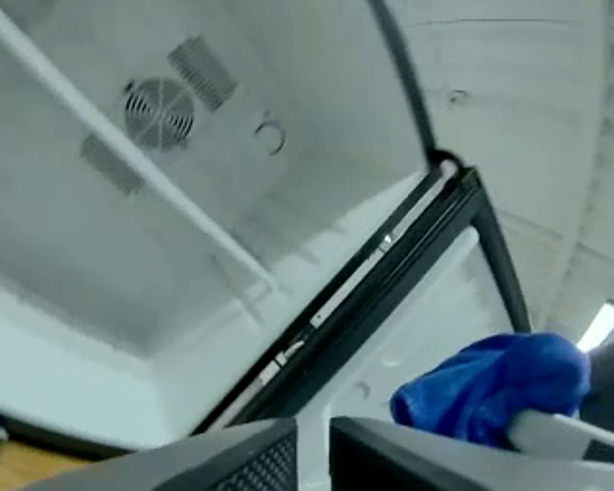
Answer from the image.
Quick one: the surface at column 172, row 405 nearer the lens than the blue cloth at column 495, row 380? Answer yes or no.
No.

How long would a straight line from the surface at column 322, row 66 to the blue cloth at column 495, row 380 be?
31.4 cm.

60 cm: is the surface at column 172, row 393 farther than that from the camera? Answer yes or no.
No.

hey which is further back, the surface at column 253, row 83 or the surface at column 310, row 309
The surface at column 253, row 83.

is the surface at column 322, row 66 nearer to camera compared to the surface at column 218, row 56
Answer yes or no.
Yes.

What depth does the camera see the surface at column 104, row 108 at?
28.9 cm.

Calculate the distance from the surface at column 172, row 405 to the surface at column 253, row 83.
42.0 cm.

